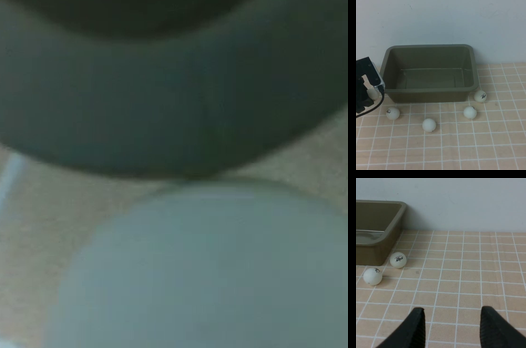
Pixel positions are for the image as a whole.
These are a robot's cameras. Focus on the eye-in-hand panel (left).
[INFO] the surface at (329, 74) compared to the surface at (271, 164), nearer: The surface at (329, 74).
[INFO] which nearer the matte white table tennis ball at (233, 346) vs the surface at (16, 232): The matte white table tennis ball at (233, 346).
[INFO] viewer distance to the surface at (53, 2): 0.111 m.
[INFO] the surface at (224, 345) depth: 0.095 m.
